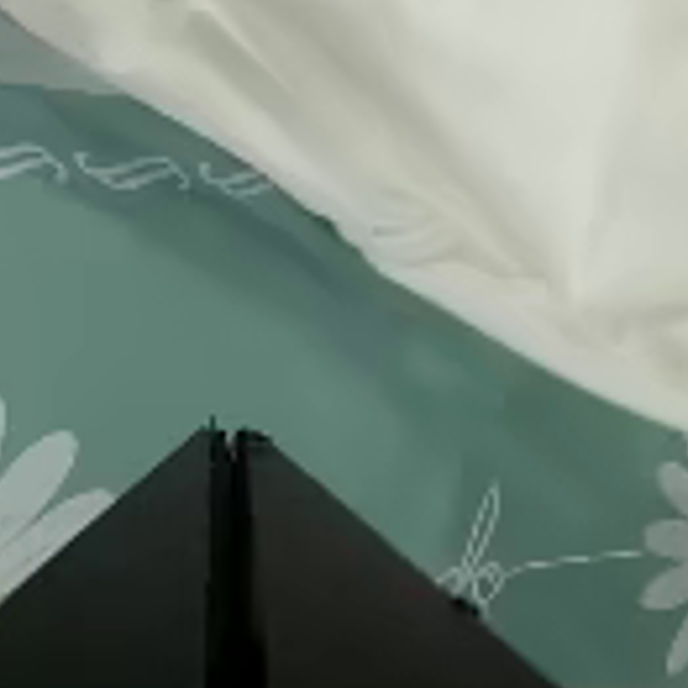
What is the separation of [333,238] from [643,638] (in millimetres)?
187

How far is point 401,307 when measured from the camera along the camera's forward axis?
36.8 centimetres

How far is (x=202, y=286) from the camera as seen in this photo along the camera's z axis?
0.328m

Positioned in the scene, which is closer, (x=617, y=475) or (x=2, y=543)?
(x=2, y=543)

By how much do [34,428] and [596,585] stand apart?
0.678ft

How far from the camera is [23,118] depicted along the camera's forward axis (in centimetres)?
29.6

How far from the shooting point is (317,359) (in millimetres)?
352

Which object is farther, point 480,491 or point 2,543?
point 480,491

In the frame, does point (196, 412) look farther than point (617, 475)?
No

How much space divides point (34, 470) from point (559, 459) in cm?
17.8

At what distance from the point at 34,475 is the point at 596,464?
19.5 cm

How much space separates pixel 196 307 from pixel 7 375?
0.178ft

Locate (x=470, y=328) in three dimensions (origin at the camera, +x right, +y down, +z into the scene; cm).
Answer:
(3.8, -0.5, 38.3)

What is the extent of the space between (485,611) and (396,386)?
81mm

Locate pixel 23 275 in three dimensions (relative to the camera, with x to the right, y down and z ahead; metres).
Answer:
(-0.077, -0.016, 0.299)

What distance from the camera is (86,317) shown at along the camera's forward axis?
310 mm

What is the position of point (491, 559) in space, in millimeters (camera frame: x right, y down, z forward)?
(45, 66, 396)

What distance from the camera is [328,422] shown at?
13.99 inches

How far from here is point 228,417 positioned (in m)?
0.336

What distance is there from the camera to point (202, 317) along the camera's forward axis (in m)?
0.329

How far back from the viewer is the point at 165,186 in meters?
0.320
